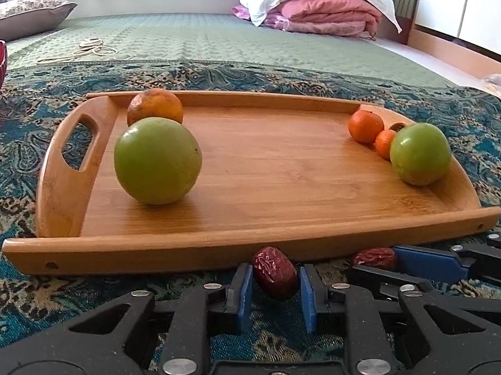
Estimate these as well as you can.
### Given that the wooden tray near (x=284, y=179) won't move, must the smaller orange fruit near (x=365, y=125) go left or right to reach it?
left

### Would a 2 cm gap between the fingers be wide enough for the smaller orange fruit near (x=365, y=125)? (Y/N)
N

